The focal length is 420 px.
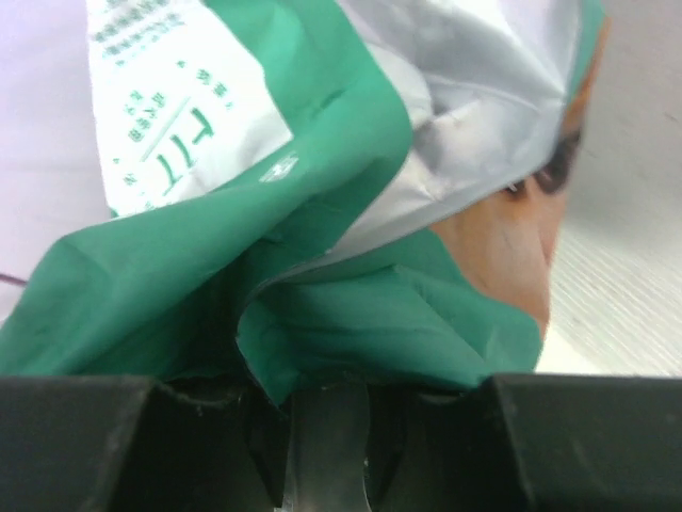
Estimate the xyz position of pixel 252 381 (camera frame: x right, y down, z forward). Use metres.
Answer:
(-0.016, 0.023, 0.077)

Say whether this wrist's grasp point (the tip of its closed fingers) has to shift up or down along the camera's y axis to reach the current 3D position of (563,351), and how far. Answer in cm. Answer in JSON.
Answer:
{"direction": "down", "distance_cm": 3.8}

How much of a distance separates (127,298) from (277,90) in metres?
0.048

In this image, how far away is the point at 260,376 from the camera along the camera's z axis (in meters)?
0.079

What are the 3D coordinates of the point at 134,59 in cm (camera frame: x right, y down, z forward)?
(-4.7, -4.5, 9.5)

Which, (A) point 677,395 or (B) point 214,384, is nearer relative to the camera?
(A) point 677,395

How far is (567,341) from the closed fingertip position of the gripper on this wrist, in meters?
0.165

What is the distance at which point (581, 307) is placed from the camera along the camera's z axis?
225mm

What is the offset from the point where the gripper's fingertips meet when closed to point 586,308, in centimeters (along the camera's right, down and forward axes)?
(13.6, 1.0, 7.4)

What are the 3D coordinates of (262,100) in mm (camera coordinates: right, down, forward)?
(-15, -31, 84)

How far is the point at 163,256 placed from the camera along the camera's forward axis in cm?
7.2

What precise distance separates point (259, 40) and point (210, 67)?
12 millimetres

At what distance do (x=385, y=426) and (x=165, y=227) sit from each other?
55 mm

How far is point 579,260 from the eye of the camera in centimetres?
21.8

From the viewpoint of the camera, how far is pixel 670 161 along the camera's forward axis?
16.9 centimetres

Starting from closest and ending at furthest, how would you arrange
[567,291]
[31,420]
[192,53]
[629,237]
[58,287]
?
1. [31,420]
2. [58,287]
3. [192,53]
4. [629,237]
5. [567,291]

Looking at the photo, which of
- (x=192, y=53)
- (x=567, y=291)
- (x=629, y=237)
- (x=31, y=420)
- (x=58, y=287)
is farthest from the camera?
(x=567, y=291)

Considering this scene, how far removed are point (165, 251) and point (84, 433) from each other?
0.150 ft

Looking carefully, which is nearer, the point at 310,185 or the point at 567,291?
the point at 310,185

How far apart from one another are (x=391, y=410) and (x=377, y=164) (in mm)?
45

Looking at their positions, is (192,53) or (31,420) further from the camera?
(192,53)

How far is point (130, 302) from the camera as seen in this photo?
0.230 ft

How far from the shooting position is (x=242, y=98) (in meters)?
0.086

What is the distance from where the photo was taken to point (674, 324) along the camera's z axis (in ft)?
0.618

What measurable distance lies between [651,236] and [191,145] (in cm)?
19.6

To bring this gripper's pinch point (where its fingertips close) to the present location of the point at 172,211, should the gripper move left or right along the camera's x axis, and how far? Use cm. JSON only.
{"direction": "left", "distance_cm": 2.7}

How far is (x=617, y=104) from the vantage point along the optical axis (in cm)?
17.9
